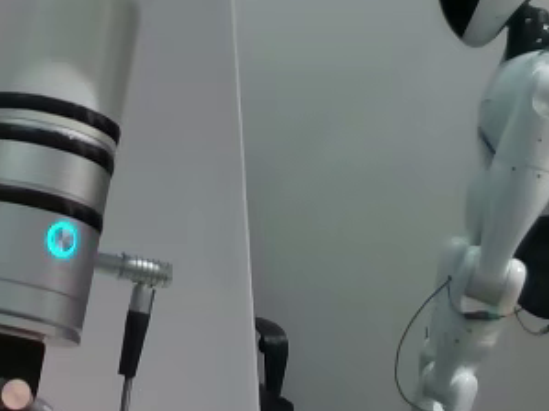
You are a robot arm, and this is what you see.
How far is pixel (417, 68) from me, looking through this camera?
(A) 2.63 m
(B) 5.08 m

A

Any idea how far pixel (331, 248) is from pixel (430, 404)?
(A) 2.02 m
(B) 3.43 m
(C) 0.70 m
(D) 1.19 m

C

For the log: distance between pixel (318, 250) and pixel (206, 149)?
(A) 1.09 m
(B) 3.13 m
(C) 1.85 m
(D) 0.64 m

C

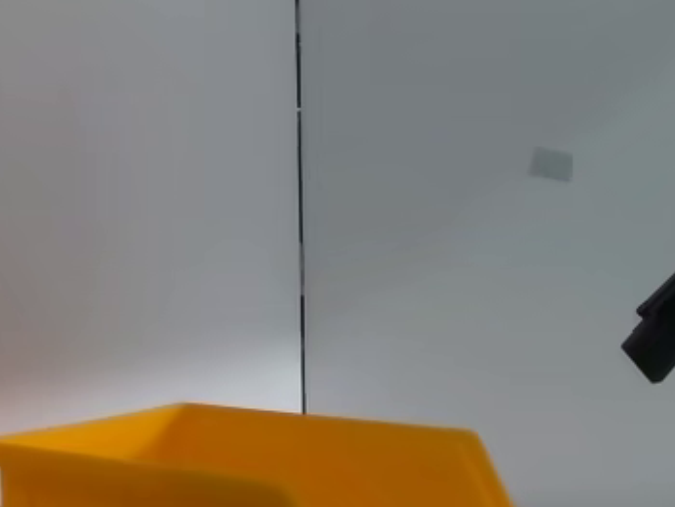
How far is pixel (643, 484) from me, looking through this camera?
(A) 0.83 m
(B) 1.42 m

A

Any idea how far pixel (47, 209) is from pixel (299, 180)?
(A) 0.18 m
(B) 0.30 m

B

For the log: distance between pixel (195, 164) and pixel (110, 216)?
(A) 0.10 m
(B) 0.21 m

A

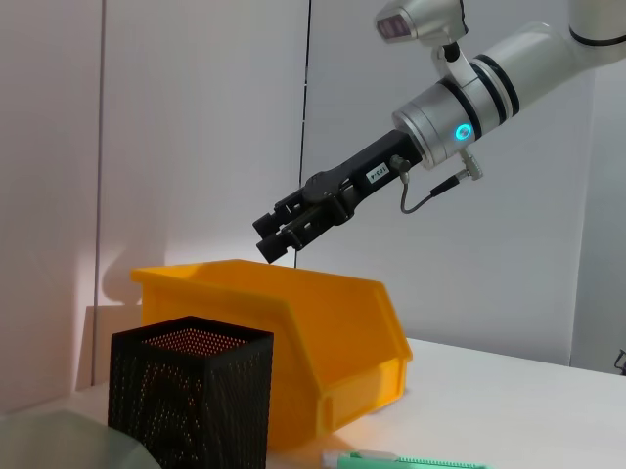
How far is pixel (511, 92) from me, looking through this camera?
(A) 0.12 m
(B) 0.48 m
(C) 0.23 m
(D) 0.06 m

B

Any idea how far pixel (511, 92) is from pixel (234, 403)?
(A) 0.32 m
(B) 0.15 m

A

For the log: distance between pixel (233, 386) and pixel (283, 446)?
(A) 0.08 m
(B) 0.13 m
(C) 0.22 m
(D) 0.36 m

B

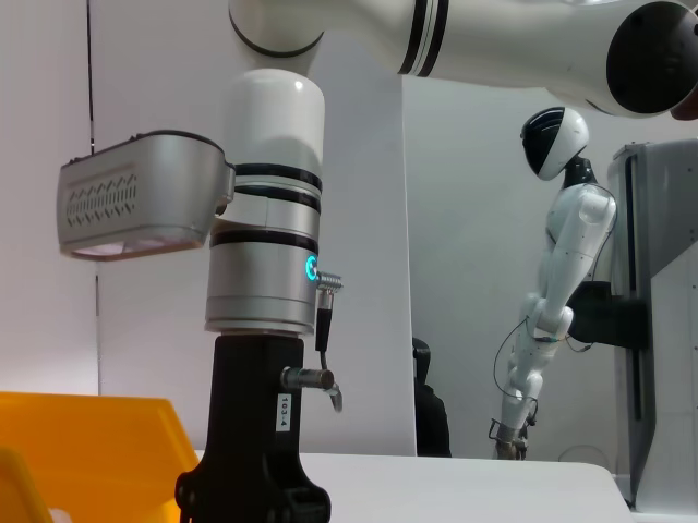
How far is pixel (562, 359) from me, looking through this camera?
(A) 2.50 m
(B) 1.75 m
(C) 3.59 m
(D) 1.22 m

A

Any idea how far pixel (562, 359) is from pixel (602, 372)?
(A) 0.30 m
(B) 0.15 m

B

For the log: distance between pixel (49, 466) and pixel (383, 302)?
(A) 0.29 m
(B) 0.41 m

B

